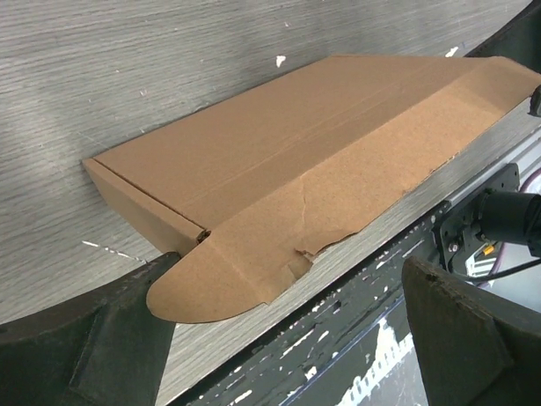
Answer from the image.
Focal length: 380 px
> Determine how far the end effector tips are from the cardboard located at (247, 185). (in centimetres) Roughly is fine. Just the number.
3
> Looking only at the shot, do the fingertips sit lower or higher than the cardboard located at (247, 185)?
lower
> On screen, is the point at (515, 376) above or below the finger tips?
below
